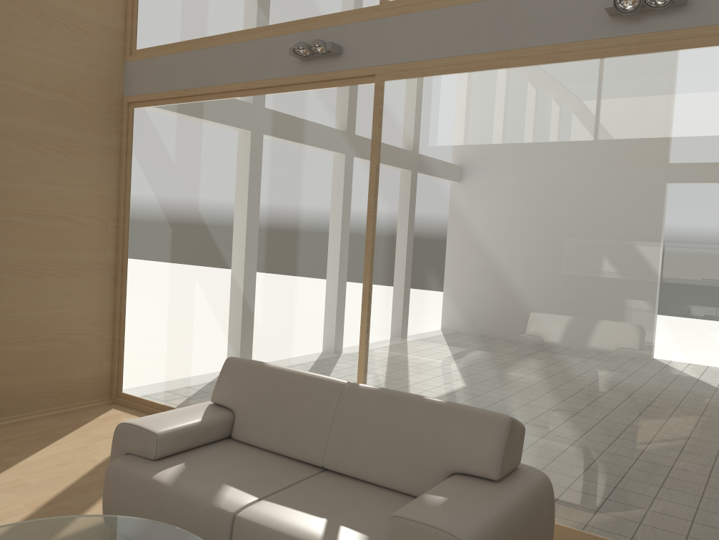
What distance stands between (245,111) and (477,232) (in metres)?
2.12

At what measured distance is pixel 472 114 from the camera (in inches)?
146

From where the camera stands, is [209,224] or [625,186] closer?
[625,186]

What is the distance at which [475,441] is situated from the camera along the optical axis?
2792 mm

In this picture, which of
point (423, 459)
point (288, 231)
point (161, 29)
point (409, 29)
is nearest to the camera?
point (423, 459)

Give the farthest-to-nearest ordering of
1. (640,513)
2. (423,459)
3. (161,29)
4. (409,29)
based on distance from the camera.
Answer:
(161,29)
(409,29)
(640,513)
(423,459)

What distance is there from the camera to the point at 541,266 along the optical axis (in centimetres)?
349

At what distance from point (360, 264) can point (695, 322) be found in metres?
1.99

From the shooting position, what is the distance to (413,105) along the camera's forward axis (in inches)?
155

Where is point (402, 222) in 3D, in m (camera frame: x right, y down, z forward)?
(0.27, -0.30, 3.98)

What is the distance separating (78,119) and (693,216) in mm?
4586

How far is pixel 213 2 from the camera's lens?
16.2 feet

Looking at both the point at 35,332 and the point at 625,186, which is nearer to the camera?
the point at 625,186

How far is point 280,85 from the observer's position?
4.55 m

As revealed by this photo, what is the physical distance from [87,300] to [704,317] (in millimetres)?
4631

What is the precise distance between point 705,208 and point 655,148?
381mm

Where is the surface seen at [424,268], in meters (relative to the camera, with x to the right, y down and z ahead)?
(0.40, -0.01, 3.90)

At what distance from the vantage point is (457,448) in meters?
2.82

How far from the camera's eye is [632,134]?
3223 millimetres

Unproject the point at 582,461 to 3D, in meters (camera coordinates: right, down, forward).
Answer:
(1.19, 1.02, 3.37)

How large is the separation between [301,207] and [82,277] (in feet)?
7.18

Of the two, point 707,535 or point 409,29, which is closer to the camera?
point 707,535

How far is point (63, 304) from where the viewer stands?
17.2 feet
